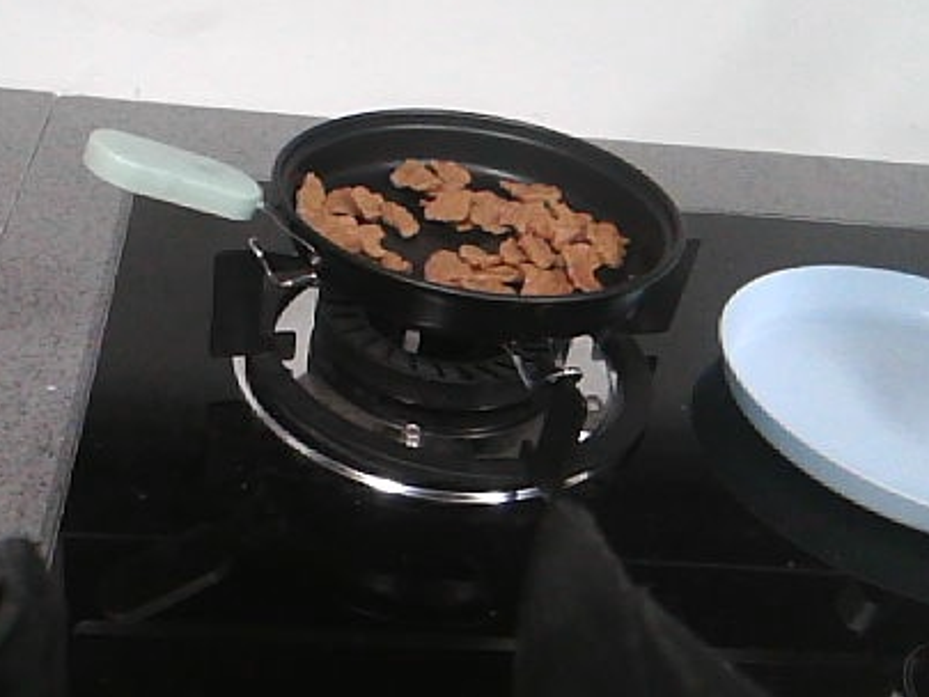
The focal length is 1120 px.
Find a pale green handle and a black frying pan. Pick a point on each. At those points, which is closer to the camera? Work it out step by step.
Pale green handle: pixel (147, 168), depth ≈ 37.5 cm
Black frying pan: pixel (352, 147), depth ≈ 49.6 cm
Comparison: 37.5 < 49.6
Closer to the camera: pale green handle
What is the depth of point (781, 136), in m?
0.741
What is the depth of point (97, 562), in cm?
39.0
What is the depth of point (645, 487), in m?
0.450
